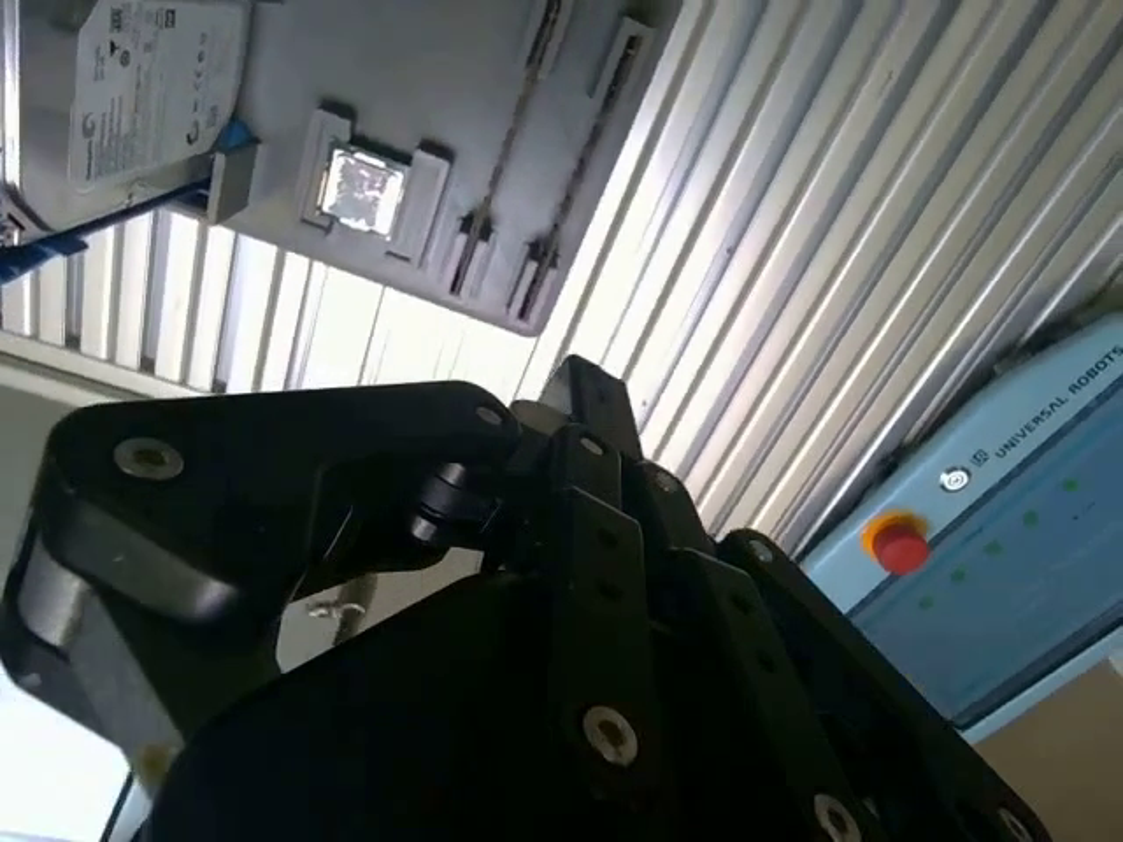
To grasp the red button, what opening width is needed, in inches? The red button is roughly 1.1 inches across.
